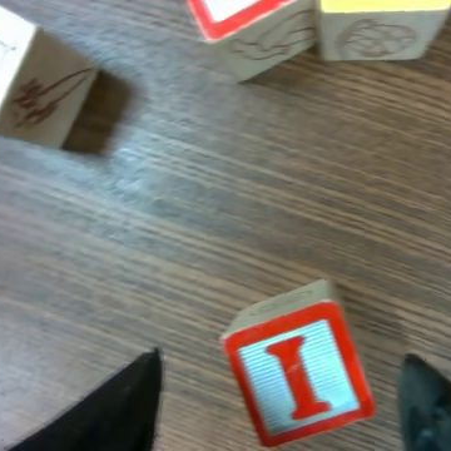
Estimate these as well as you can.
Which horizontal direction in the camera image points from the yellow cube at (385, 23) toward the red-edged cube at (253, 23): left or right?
left

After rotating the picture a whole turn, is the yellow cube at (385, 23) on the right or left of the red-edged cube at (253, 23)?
right

